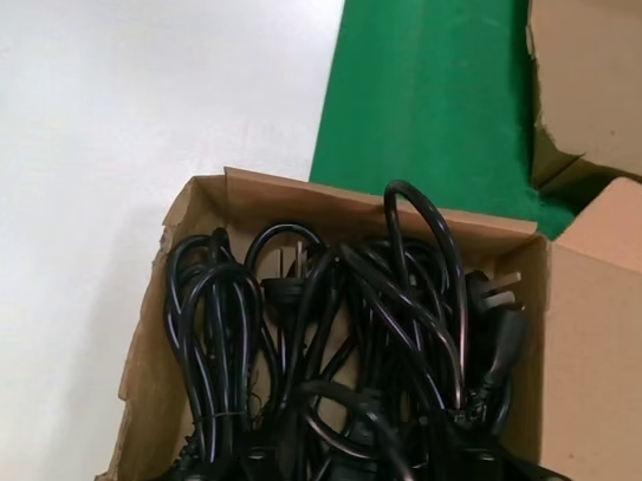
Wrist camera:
How far does the camera sit from pixel (367, 19)?
352 millimetres
Looking at this photo, what's the depth of pixel (121, 85)?
316 millimetres
What's the z-distance of pixel (57, 257) from the camera?
275 millimetres
